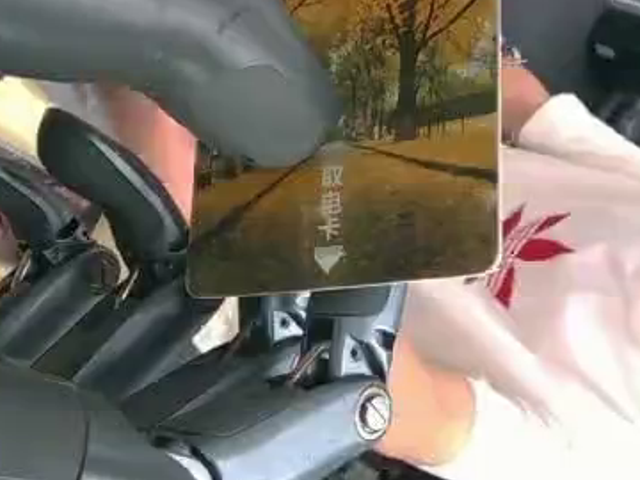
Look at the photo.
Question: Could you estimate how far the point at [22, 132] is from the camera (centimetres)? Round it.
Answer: About 53 centimetres.

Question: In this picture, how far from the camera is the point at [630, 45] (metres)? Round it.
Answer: Somewhere near 2.97 metres.

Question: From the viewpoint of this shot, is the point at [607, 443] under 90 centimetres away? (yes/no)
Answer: Yes.

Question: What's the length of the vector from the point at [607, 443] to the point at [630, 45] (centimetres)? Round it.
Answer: Close to 265 centimetres.

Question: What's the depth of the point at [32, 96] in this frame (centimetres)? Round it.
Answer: The point at [32, 96] sits about 52 centimetres away.

